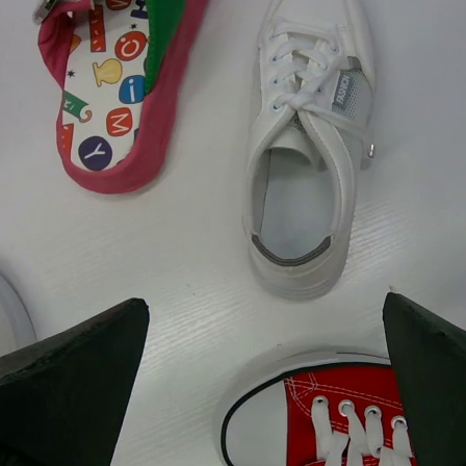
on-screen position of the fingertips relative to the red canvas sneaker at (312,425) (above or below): Above.
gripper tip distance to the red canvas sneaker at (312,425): 13.4 centimetres.
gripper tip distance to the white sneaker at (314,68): 17.6 centimetres.
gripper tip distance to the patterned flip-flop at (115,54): 25.4 centimetres.
